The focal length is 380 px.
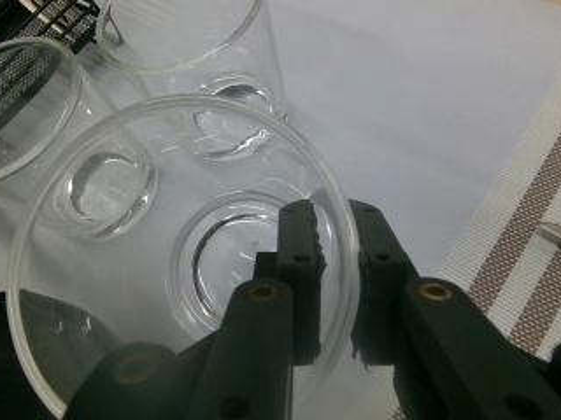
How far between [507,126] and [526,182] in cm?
3.3

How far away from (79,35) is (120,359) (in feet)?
0.852

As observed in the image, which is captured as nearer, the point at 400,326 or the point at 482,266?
the point at 400,326

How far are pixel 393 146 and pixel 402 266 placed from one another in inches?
5.40

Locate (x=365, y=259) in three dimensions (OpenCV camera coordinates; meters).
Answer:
(0.019, 0.011, 0.084)

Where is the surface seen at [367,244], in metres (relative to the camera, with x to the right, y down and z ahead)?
(0.020, 0.008, 0.088)

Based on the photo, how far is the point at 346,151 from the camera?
20.9 cm

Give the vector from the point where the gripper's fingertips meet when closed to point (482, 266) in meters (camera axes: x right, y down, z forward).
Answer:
(0.080, 0.020, 0.058)

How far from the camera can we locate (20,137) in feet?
0.619

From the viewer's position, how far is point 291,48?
24.7 centimetres

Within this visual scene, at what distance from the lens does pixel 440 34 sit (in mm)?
227

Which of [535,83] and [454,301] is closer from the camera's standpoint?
[454,301]

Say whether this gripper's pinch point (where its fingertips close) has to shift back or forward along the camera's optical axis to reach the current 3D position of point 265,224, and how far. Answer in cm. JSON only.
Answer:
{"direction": "forward", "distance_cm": 6.6}

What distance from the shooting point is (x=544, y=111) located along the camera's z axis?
193 millimetres

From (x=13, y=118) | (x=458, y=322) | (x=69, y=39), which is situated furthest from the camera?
(x=69, y=39)

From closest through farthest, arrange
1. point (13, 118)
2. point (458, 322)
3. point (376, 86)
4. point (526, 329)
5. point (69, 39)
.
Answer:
point (458, 322) < point (526, 329) < point (13, 118) < point (376, 86) < point (69, 39)

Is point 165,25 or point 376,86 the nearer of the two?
point 165,25

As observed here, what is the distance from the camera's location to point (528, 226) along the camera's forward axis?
0.173 metres

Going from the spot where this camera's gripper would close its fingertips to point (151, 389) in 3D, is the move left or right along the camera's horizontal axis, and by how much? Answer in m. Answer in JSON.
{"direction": "left", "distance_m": 0.031}

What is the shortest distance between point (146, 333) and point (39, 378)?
0.066 m

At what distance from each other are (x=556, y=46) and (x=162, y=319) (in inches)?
10.03

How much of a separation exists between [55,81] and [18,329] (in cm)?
11.9

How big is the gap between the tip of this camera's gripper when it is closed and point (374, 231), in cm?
2.1

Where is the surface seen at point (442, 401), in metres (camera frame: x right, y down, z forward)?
(0.025, 0.030, 0.058)

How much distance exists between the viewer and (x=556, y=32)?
0.210 metres

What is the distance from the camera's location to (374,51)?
0.232 metres

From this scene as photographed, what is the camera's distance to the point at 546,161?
18.2 centimetres
